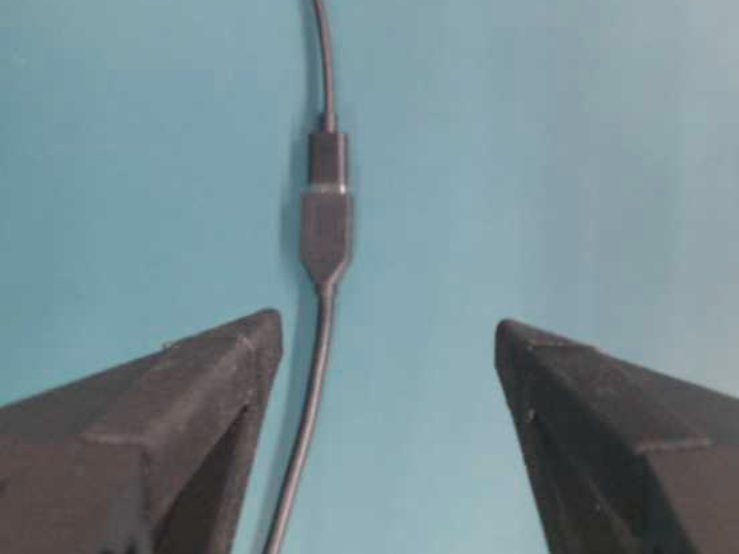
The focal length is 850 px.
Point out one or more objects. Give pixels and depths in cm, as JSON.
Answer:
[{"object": "USB", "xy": [328, 162], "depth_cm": 29.0}, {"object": "socket", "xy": [325, 237], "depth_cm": 29.3}]

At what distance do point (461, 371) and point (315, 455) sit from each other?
2.37 inches

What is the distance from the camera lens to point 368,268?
0.30m

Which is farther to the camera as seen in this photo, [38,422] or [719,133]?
[719,133]

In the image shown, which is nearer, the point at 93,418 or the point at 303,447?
the point at 93,418

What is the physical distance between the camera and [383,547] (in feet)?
1.00

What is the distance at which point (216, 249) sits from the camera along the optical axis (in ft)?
0.97

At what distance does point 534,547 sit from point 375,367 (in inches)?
3.54

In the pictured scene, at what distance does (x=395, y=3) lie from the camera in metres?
0.30

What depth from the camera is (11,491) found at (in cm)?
7.3

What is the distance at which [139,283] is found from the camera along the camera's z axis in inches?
11.52

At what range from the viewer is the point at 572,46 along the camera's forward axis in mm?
307

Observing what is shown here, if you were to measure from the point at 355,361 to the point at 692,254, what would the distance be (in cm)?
13.3

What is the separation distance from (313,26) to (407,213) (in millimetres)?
73

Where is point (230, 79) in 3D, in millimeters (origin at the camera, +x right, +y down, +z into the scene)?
(-48, -68, 292)

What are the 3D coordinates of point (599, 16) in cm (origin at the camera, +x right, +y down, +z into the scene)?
(8.3, -9.4, 30.8)

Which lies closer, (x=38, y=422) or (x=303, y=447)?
(x=38, y=422)

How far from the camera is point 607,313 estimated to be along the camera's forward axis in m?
0.31
